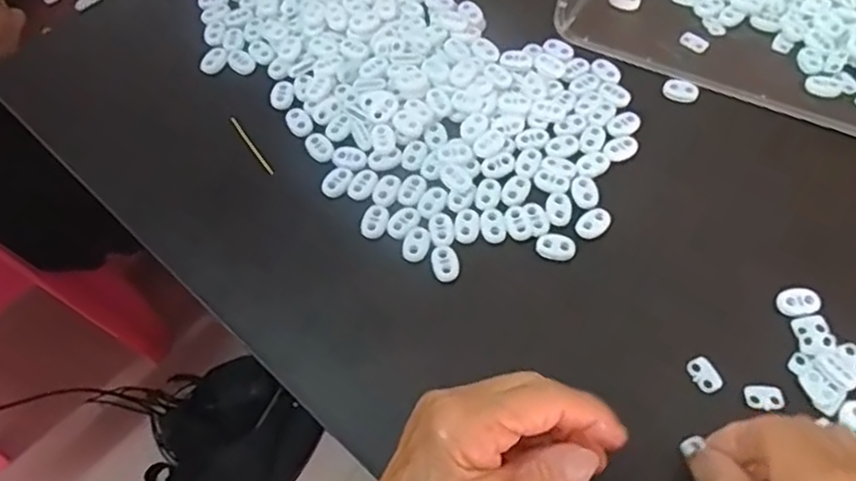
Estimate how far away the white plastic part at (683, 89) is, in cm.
44.6
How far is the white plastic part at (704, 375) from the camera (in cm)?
36.1
